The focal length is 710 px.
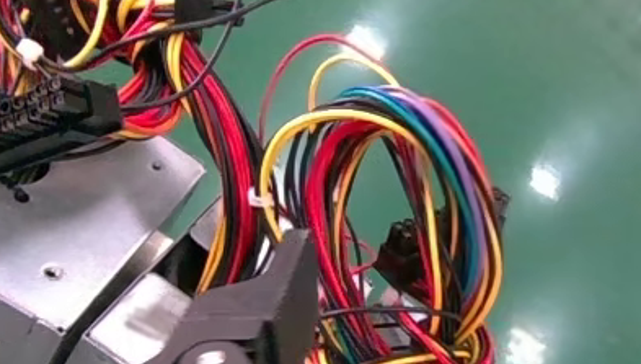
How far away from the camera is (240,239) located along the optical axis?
0.227m

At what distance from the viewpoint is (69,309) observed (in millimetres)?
198

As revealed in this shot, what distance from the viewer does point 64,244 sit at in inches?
8.20

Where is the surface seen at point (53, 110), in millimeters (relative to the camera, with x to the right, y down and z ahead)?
(-62, -17, 184)

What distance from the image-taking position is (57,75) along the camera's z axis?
0.186 metres

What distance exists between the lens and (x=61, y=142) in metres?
0.199

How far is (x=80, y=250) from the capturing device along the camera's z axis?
209 mm

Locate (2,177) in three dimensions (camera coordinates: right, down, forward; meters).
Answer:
(-0.084, -0.001, 0.209)

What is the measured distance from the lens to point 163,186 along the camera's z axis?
233mm

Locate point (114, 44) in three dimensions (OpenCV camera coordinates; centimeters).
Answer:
(-5.5, -3.7, 21.0)

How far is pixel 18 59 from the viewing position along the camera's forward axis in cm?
21.4

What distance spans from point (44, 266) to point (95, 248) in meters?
0.014

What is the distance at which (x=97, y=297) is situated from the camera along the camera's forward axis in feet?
0.670
